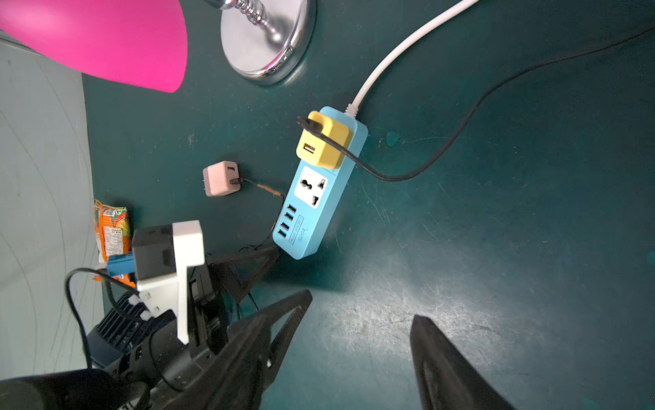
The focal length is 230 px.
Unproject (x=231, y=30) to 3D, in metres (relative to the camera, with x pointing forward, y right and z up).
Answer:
(0.317, -0.139, 0.219)

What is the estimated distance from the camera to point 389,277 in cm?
24.9

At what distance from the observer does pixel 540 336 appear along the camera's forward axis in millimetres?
194

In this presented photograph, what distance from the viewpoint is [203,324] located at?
0.210 m

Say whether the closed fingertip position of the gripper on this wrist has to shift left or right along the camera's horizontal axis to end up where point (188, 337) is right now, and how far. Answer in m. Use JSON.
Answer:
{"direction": "left", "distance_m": 0.128}

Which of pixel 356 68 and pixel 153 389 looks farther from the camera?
pixel 356 68

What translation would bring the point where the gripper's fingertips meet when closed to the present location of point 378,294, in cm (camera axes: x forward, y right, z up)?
(15.8, 5.1, -4.5)

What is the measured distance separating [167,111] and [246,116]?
20.4cm

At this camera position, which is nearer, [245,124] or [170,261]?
[170,261]

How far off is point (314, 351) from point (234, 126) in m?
0.317

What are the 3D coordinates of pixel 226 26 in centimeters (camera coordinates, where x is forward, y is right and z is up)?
(32.1, -14.8, 22.7)

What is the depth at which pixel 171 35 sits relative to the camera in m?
0.190

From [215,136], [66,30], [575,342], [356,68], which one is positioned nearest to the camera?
[66,30]

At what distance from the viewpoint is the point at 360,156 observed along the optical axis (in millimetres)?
262

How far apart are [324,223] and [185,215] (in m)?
0.284

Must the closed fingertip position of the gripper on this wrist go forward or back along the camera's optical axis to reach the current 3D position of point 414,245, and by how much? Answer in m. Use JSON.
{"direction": "forward", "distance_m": 0.142}

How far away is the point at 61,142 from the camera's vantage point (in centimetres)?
56.0

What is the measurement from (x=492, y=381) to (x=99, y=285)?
83.3 cm

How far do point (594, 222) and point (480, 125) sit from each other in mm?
110

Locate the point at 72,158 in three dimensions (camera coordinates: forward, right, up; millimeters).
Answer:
(574, -649, 100)

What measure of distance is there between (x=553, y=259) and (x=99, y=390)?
356 mm

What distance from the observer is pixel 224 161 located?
32.9 centimetres

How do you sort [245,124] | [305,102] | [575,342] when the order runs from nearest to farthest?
[575,342] → [305,102] → [245,124]

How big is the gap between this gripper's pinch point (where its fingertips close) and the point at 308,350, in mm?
238

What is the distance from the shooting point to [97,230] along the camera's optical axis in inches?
19.61

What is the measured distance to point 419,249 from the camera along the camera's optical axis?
235 mm

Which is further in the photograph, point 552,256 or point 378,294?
point 378,294
